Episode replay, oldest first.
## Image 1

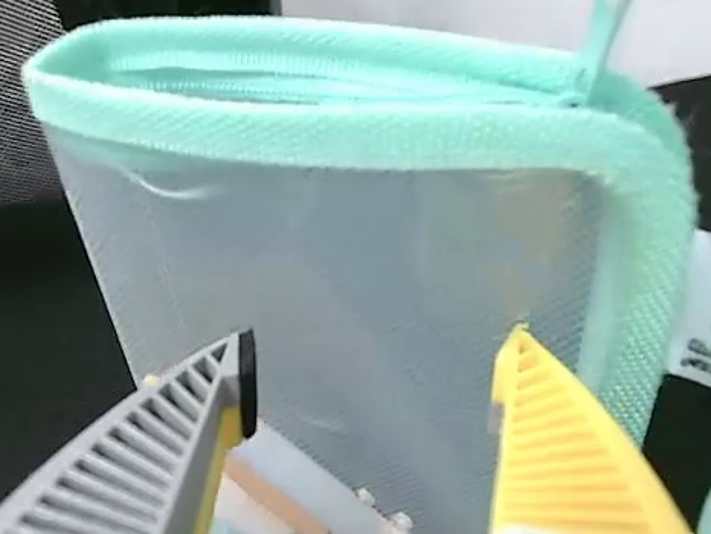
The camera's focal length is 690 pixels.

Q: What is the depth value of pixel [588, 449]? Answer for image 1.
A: 0.097 m
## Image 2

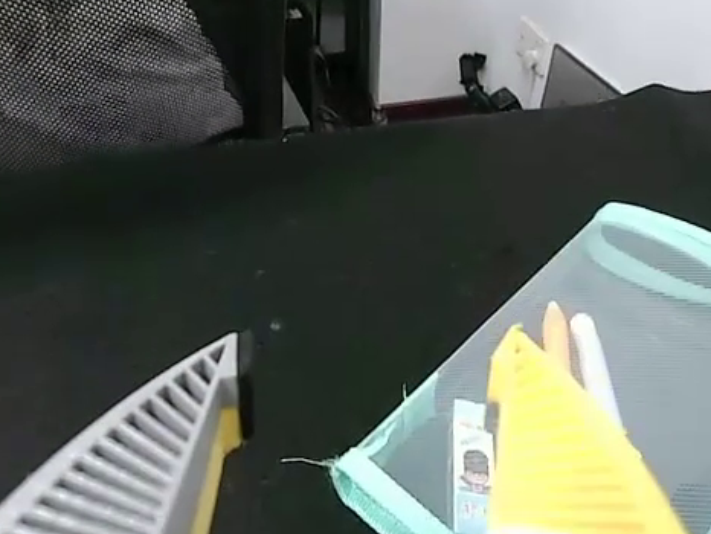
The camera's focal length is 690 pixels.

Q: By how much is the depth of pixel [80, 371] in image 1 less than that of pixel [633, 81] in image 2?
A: 1.014 m
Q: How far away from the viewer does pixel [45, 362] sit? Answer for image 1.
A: 0.358 m
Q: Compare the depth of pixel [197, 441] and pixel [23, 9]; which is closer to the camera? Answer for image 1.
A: pixel [197, 441]
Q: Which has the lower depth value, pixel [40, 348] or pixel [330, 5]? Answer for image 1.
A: pixel [40, 348]
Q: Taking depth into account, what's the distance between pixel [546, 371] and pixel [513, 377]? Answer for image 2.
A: 0.006 m
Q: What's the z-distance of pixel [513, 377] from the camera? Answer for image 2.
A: 0.118 m
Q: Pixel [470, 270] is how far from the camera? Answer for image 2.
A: 0.389 m
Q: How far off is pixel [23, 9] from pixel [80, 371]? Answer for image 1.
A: 0.299 m
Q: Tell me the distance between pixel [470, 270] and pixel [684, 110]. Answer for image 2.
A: 0.242 m
